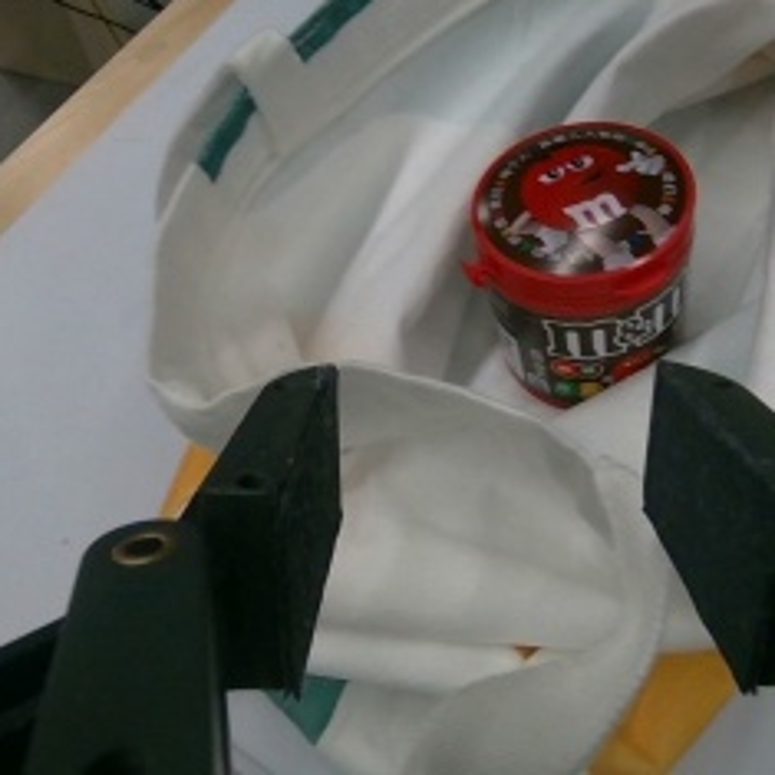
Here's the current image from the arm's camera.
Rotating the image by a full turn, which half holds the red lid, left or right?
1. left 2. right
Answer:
2.
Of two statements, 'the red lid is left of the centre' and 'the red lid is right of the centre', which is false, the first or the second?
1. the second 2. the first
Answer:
2.
